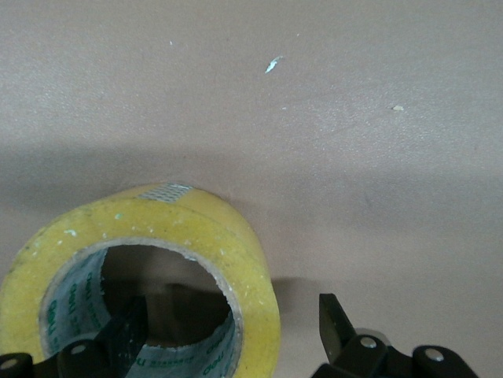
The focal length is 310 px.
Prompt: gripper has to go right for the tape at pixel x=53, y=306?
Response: no

